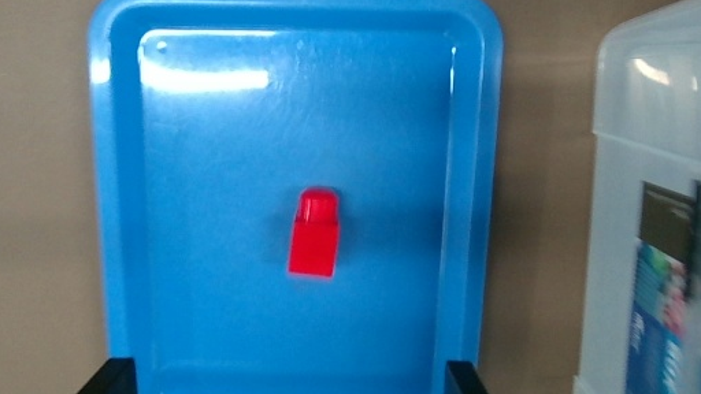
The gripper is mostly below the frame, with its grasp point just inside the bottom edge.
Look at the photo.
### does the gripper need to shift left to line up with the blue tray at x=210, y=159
yes

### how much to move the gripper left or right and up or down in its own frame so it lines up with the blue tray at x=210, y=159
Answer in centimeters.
left by 7.1 centimeters and up by 6.6 centimeters

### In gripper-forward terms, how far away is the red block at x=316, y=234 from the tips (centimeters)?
approximately 19.2 centimeters

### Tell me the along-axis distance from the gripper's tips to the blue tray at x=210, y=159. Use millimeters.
approximately 220 millimeters

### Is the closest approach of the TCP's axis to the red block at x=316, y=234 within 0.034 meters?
yes

